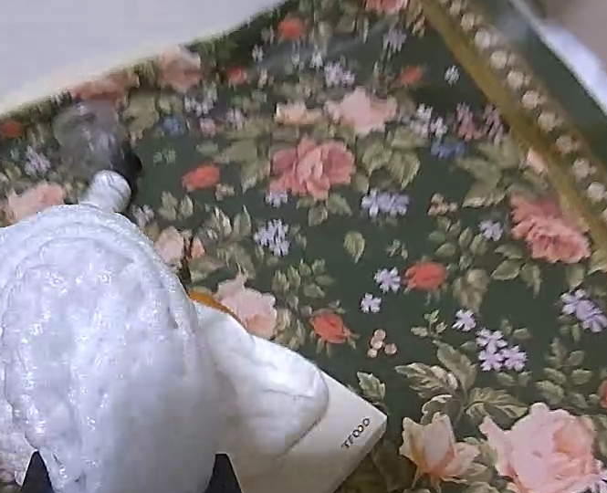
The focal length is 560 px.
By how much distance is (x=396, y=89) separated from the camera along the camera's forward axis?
39.7 centimetres

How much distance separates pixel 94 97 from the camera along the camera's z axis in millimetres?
414

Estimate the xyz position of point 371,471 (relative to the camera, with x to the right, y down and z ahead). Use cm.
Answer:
(3.2, 8.9, 21.5)

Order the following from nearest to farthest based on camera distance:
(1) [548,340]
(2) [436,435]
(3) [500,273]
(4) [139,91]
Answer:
(2) [436,435] < (1) [548,340] < (3) [500,273] < (4) [139,91]

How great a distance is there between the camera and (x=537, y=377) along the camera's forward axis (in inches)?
9.34

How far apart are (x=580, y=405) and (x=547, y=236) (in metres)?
0.101

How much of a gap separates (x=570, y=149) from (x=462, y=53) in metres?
0.096

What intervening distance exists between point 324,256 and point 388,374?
0.259 ft

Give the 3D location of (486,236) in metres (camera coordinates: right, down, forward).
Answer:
(0.102, -0.008, 0.297)

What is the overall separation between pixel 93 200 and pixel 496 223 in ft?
0.780

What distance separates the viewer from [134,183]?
356mm

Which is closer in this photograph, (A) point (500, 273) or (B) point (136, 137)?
(A) point (500, 273)

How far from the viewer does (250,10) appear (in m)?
0.418

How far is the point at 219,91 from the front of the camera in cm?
43.6

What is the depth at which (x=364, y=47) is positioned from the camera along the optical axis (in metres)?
0.429

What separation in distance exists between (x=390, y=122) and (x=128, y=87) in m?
0.204

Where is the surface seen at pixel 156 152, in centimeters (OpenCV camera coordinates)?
(-10.2, -6.8, 38.7)

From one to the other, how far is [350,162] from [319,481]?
20.5 centimetres

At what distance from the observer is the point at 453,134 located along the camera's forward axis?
1.196 ft

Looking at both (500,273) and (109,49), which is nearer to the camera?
(500,273)

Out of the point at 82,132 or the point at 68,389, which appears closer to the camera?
the point at 68,389

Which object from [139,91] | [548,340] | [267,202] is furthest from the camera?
[139,91]

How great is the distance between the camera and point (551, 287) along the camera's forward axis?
272 millimetres
